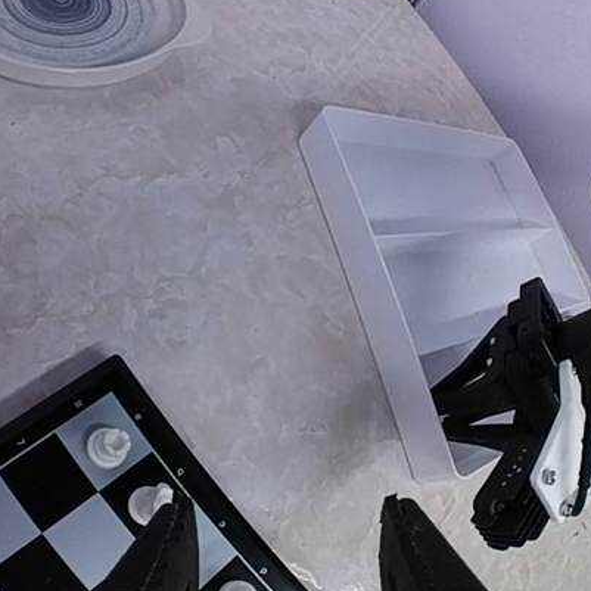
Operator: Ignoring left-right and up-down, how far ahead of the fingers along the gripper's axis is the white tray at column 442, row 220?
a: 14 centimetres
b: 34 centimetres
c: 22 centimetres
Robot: b: 34 centimetres
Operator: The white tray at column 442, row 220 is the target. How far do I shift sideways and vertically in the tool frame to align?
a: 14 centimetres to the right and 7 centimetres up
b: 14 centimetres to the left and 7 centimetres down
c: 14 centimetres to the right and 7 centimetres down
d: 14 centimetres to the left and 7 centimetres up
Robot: c: 14 centimetres to the right and 7 centimetres down
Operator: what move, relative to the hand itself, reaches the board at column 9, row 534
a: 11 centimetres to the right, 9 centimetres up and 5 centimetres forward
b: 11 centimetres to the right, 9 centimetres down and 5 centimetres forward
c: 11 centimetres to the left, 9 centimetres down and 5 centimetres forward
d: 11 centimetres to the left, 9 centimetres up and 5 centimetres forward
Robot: c: 11 centimetres to the left, 9 centimetres down and 5 centimetres forward
